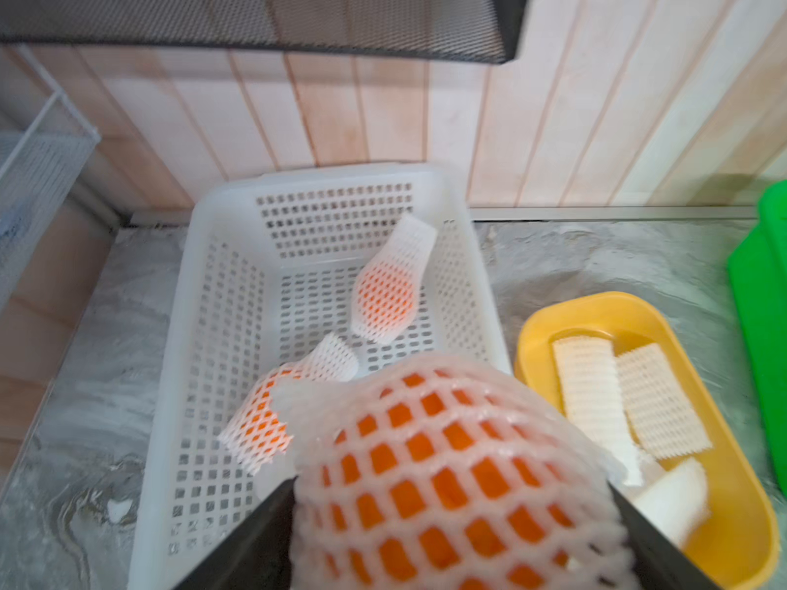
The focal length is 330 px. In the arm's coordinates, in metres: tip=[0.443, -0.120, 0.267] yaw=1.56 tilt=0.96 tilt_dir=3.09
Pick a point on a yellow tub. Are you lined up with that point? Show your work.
Yellow tub: at (733, 545)
Spot straight below the gripper: (426, 489)
Offset right in the image ≈ 0.260 m
Offset up in the image ≈ -0.040 m
Image right, in the arm's axes = (cos(yaw), sin(yaw)) = (cos(1.56), sin(1.56)) = (0.011, 1.000)
Image up, in the arm's axes = (-sin(yaw), cos(yaw)) = (-1.000, 0.011)
Move = offset right * image right + offset up * image up = 0.260 * (0.011, 1.000) + (-0.040) * (-1.000, 0.011) = (0.043, 0.260) m
Target = tip + move = (0.443, -0.120) + (0.043, 0.260) = (0.486, 0.140) m
Length of the move = sqrt(0.043^2 + 0.260^2) = 0.264 m
Lined up (within 0.02 m)? 0.264 >= 0.02, so no
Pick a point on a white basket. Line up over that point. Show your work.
White basket: at (284, 234)
Spot straight below the gripper: (426, 489)
Offset right in the image ≈ -0.166 m
Offset up in the image ≈ 0.236 m
Image right, in the arm's axes = (cos(yaw), sin(yaw)) = (cos(1.56), sin(1.56)) = (0.011, 1.000)
Image up, in the arm's axes = (-sin(yaw), cos(yaw)) = (-1.000, 0.011)
Move = offset right * image right + offset up * image up = -0.166 * (0.011, 1.000) + 0.236 * (-1.000, 0.011) = (-0.238, -0.163) m
Target = tip + move = (0.443, -0.120) + (-0.238, -0.163) = (0.205, -0.283) m
Length of the move = sqrt((-0.238)^2 + (-0.163)^2) = 0.288 m
Lined up to begin with (within 0.02 m)? 0.288 >= 0.02, so no
